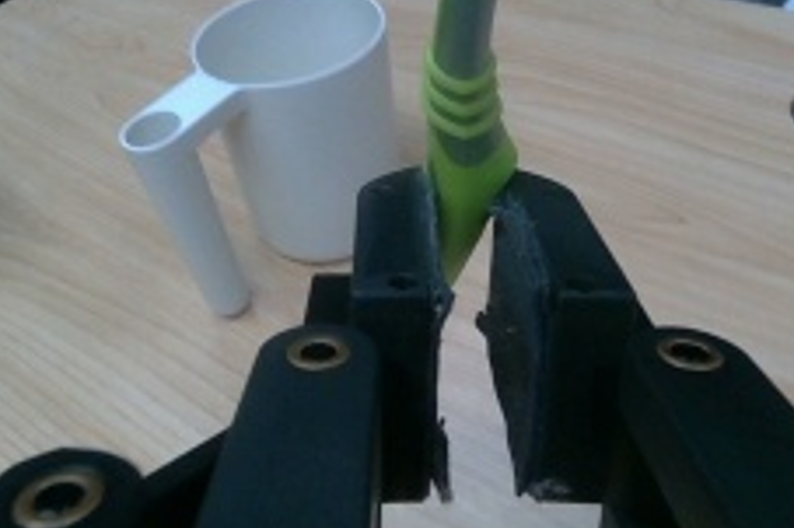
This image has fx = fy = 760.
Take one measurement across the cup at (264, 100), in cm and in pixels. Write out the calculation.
True span ~ 11.4 cm
Opposite edges: (220, 11), (343, 258)
Apparent span = sqrt((343 - 220)**2 + (258 - 11)**2) = 276 px
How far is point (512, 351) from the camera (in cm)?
9.2
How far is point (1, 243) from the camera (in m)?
0.37
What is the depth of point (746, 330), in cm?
28.1
